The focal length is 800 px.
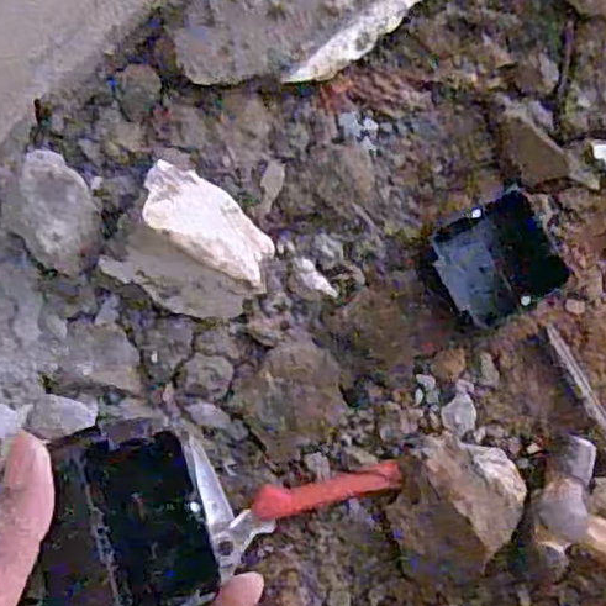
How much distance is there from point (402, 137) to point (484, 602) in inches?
11.64

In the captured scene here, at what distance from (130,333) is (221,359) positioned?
5.7 centimetres

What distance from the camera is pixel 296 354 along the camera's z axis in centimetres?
49.3

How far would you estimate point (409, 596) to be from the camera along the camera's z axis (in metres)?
0.482

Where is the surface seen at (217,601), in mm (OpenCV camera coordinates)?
(-31, 111, 294)

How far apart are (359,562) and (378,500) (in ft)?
0.131

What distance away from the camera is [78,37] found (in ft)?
1.430

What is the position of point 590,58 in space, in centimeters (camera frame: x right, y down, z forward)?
(18.6, -15.8, 51.3)

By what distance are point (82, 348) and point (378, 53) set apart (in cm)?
26.5

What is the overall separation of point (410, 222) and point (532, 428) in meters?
0.152

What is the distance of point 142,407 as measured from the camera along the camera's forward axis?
1.571 feet

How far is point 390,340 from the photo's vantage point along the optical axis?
502 millimetres

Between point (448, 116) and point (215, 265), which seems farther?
point (448, 116)

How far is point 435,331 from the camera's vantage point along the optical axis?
0.506 meters

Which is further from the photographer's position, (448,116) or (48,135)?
(448,116)

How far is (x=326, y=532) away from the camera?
1.557 feet

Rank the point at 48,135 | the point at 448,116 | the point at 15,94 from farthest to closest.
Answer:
the point at 448,116 > the point at 48,135 > the point at 15,94

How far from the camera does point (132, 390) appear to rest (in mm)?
479

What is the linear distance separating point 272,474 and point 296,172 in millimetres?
188

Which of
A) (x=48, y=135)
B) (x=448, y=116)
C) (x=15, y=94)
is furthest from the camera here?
(x=448, y=116)

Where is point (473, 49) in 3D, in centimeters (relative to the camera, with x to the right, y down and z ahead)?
(11.2, -16.6, 52.5)

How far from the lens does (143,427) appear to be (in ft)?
0.960

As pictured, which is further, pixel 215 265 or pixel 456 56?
pixel 456 56
